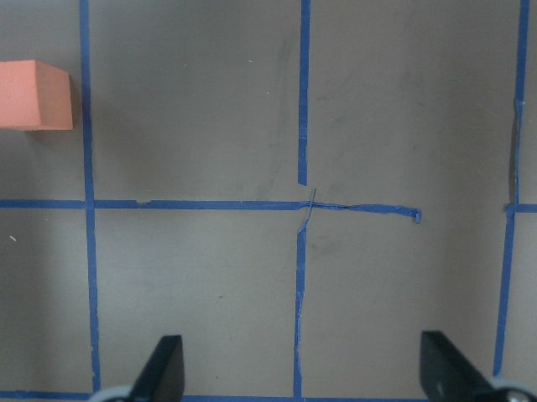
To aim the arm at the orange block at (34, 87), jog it 0.241 m to the left and 0.146 m up.
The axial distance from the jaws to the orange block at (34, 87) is 0.227 m.
